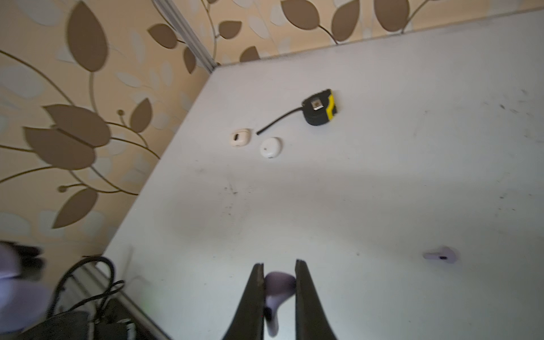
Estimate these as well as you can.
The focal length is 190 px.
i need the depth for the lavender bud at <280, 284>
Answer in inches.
Looks like 3.4 inches.

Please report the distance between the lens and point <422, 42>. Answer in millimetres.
Roughly 422 millimetres from the viewpoint.

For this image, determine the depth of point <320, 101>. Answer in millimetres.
413 millimetres from the camera.

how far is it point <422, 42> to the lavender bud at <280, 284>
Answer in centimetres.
55.2 centimetres or so.

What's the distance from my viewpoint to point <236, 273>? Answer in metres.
I'd estimate 0.344 metres.

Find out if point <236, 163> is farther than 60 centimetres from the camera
no

